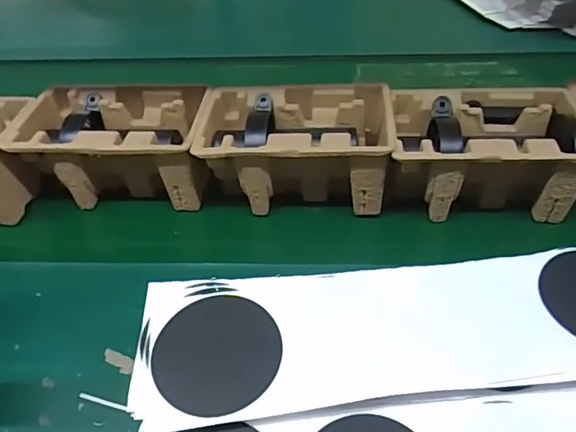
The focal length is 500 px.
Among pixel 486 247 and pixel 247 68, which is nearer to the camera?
pixel 486 247

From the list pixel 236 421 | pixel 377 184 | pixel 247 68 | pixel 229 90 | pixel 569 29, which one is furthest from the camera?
pixel 247 68

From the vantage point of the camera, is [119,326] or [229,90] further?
[229,90]

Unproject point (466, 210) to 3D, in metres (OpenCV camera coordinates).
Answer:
(0.227, -0.008, 0.627)

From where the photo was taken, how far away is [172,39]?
133.6 centimetres

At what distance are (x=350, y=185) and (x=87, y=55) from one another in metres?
1.094

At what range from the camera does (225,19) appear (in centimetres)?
126.9

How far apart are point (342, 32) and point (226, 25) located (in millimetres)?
299

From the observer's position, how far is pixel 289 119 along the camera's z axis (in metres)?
0.627

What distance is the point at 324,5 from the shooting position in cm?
120.6

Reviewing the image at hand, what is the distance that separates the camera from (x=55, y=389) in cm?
46.9

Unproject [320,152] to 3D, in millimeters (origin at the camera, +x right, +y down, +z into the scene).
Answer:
(35, -69, 537)

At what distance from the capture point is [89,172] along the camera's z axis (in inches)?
24.68

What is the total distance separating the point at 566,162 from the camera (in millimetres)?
516

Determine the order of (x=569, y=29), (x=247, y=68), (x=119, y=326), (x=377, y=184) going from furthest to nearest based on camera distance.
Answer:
(x=247, y=68) > (x=569, y=29) > (x=377, y=184) > (x=119, y=326)

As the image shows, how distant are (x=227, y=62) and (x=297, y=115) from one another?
0.778m

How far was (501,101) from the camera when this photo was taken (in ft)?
2.041

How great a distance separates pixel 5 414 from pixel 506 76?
107.4 centimetres

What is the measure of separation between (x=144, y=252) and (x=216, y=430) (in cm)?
39.5

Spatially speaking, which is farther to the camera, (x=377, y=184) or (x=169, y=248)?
(x=169, y=248)

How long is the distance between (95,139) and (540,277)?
0.478 metres

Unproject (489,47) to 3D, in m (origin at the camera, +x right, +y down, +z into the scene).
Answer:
(0.425, -0.356, 1.039)

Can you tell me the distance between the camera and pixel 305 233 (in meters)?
0.633
